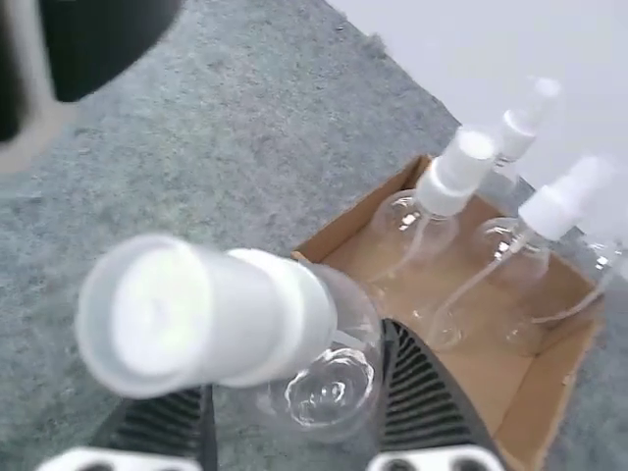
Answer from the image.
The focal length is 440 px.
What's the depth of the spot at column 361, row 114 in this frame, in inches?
17.1 in
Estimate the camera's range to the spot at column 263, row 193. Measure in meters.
0.331 m
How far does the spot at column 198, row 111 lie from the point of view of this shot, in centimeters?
36.1 cm
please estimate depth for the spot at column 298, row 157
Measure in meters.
0.368 m
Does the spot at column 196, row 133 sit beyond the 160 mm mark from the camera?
yep
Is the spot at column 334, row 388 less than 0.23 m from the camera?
yep
